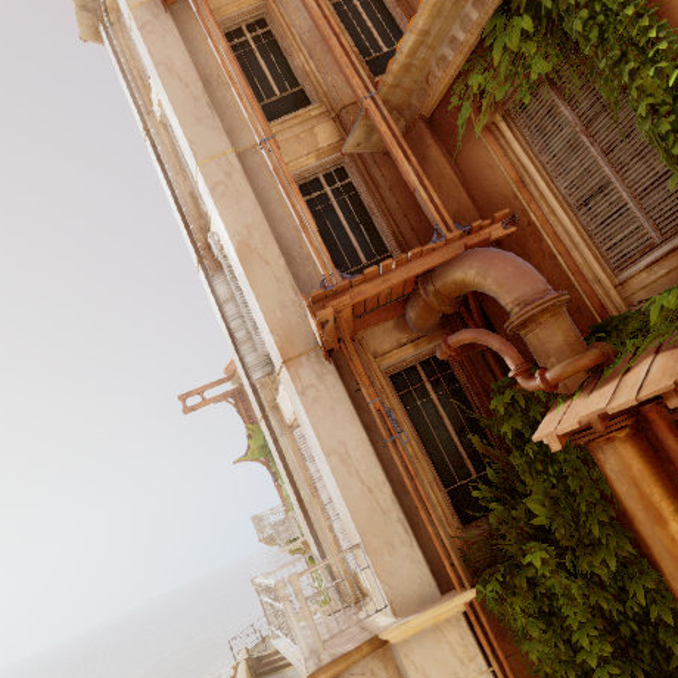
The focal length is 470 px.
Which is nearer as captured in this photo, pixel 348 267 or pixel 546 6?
pixel 546 6

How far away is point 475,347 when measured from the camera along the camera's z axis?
640 cm

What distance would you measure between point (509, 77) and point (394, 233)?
270 cm

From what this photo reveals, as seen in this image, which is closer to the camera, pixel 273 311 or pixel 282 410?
pixel 273 311

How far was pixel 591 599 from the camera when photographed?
537 centimetres

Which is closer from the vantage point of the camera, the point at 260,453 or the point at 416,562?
the point at 416,562

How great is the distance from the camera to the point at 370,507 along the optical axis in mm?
6328

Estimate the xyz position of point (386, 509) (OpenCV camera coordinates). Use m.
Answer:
(0.66, 2.36, 6.31)

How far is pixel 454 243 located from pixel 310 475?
172 inches

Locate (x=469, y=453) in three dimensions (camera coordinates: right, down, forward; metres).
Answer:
(1.97, 1.76, 7.04)

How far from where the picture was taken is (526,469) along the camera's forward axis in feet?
19.4

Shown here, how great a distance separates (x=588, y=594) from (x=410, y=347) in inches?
157

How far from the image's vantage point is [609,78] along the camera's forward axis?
199 inches

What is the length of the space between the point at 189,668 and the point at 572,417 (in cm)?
9186

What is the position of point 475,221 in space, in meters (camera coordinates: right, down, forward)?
(1.80, -1.52, 6.43)

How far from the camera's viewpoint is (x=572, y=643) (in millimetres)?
5242

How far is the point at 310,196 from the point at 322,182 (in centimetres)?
36

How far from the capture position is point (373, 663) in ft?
18.7

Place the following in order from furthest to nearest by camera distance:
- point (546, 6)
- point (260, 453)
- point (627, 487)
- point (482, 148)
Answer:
1. point (260, 453)
2. point (482, 148)
3. point (546, 6)
4. point (627, 487)

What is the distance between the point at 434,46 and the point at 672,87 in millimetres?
3058

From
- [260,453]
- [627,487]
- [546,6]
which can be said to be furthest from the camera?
[260,453]

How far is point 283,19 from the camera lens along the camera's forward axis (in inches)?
379

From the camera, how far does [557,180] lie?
19.5 feet
